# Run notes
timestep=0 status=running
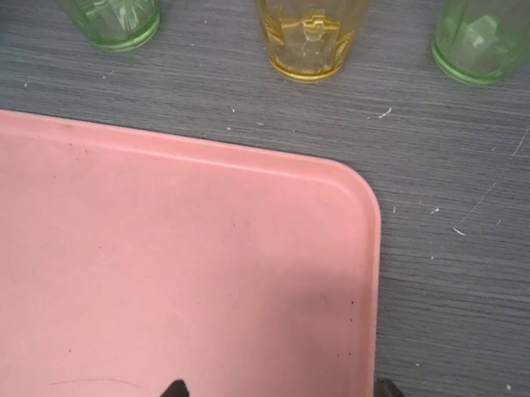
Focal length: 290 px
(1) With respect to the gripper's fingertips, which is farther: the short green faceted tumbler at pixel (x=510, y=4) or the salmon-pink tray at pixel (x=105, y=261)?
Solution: the short green faceted tumbler
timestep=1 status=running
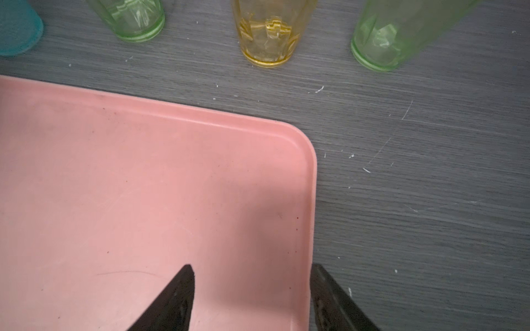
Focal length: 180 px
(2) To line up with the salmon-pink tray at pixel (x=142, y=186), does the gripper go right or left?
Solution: left
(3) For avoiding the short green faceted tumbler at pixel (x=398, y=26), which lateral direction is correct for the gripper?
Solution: left
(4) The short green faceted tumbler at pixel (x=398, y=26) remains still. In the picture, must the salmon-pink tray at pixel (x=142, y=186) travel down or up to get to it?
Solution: up
